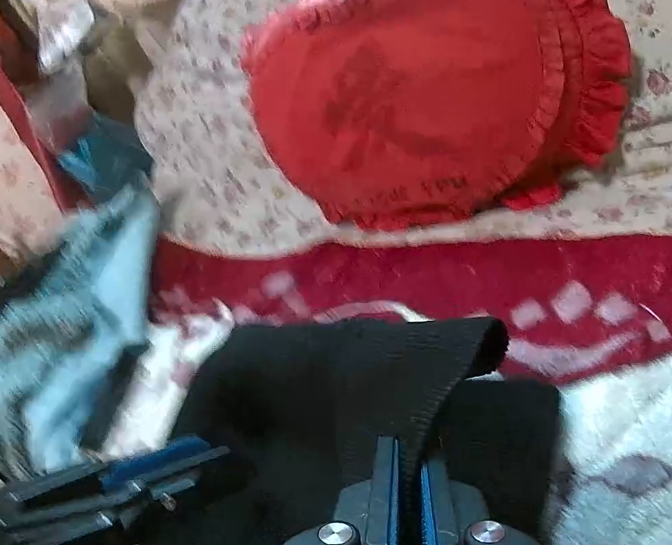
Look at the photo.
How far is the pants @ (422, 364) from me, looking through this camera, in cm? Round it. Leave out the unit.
14

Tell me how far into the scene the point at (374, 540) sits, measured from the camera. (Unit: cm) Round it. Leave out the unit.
7

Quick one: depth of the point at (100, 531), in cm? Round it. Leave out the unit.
9

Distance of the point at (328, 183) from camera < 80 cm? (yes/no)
Yes.

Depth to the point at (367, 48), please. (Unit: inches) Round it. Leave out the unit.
14

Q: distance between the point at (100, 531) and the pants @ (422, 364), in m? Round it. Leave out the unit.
0.12

